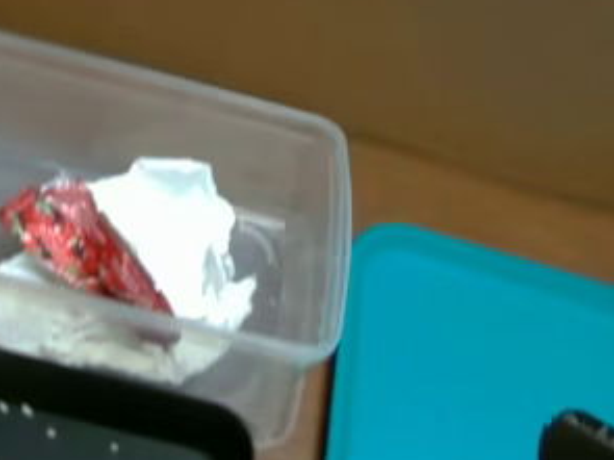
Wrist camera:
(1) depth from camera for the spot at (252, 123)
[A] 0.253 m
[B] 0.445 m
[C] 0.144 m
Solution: B
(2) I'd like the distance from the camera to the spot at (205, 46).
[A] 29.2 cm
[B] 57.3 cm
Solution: B
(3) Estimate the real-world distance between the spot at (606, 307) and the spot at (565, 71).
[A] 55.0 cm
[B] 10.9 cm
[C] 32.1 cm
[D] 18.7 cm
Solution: D
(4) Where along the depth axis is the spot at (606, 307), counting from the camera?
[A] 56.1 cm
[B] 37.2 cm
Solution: A
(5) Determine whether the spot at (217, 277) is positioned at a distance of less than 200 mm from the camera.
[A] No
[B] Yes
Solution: A
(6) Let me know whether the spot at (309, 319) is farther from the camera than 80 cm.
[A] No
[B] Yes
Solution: A
